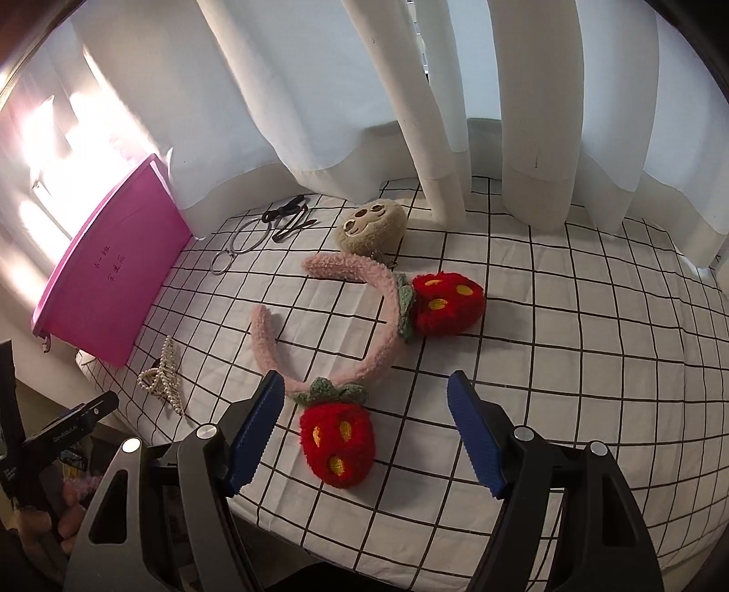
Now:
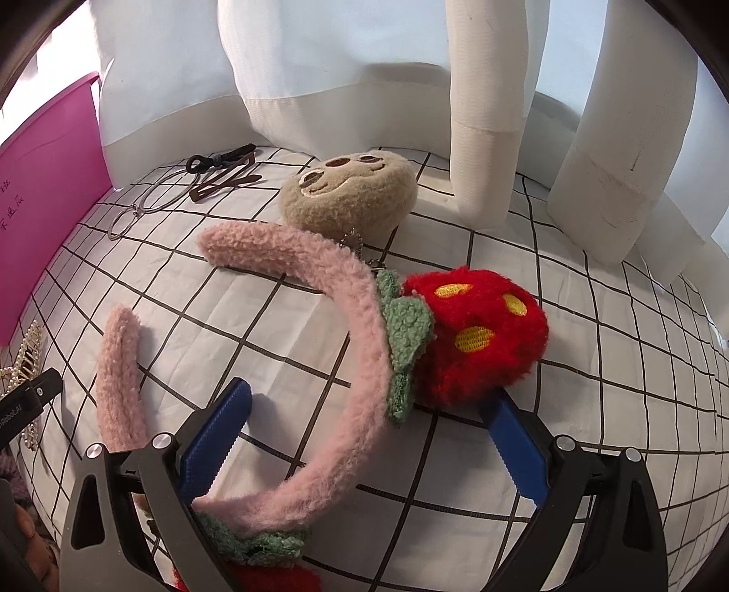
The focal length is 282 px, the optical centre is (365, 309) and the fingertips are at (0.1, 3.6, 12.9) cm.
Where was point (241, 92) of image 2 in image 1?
[286, 164]
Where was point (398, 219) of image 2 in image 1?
[398, 238]
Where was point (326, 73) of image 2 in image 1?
[341, 149]
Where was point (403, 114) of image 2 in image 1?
[396, 157]
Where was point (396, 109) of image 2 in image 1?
[390, 154]
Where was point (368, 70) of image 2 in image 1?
[365, 133]
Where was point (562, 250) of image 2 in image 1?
[510, 229]
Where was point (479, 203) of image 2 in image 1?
[444, 216]
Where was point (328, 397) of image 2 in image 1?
[375, 329]
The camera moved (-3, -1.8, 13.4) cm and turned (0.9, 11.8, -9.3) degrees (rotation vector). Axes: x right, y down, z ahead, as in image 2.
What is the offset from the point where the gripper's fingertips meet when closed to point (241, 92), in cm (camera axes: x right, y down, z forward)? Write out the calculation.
In image 1: (286, 164)
Lens distortion: too large to triangulate
Depth by eye ≈ 17.4 cm
Right of the camera ≈ -10.9 cm
Down from the camera ≈ -19.1 cm
Offset = (right, down, depth) − fingertips = (-10.9, -19.1, 17.4) − (0.1, 3.6, 12.9) = (-11.0, -22.7, 4.5) cm
If I closed now, would that point be between the fingertips? no
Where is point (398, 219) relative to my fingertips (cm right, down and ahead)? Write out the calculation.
In image 1: (398, 238)
Lens distortion: small
With the camera's turn undone = (398, 238) rotated by (-0.9, -11.8, 9.3) degrees = (351, 245)
Disparity in x = 351 − 398 = -47 px
Pixels from centre = 351 − 365 = -14 px
Depth = (focal length × move right − pixels from centre × move ahead) ÷ disparity = (282 × (-3) − (-14) × 13.4) ÷ (-47) = (-846 − (-187.6)) ÷ (-47) = -658.4 ÷ (-47) = 14.0 cm
Right of the camera ≈ 1.7 cm
Down from the camera ≈ -4.7 cm
Offset = (right, down, depth) − fingertips = (1.7, -4.7, 14.0) − (0.1, 3.6, 12.9) = (1.6, -8.3, 1.1) cm
If I closed now, would that point be between the fingertips? no
